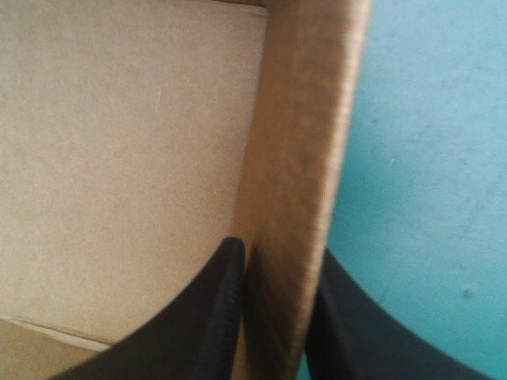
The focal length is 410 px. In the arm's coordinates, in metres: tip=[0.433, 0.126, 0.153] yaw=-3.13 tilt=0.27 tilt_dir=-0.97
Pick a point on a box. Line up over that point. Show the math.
Box: at (176, 109)
Where the gripper would land: (293, 209)
Error right in the picture: about -0.054 m
Error up in the picture: about 0.045 m
Picture right, in the arm's axes = (cos(yaw), sin(yaw)) = (cos(-3.13), sin(-3.13)) = (-1.000, -0.012)
Picture up, in the arm's axes = (-sin(yaw), cos(yaw)) = (0.012, -1.000)
Move = error right * picture right + error up * picture up = -0.054 * (-1.000, -0.012) + 0.045 * (0.012, -1.000) = (0.055, -0.044) m
Goal = tip + move = (0.433, 0.126) + (0.055, -0.044) = (0.488, 0.082) m
Length of the move = sqrt(0.055^2 + (-0.044)^2) = 0.070 m
Already lined up (within 0.02 m)? 0.070 >= 0.02, so no
